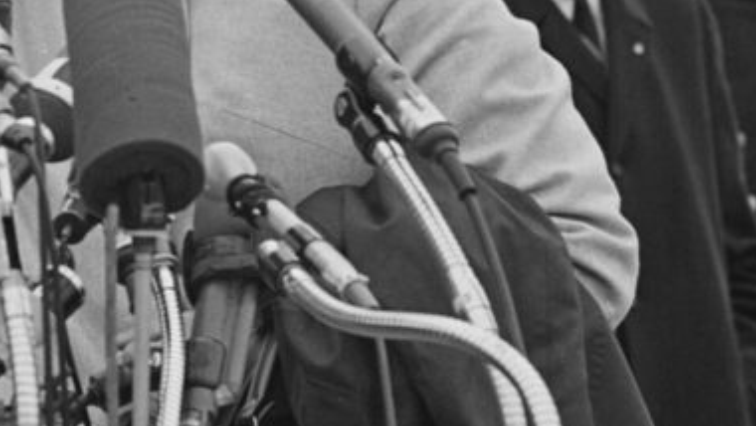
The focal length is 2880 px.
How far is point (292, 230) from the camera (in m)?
2.400
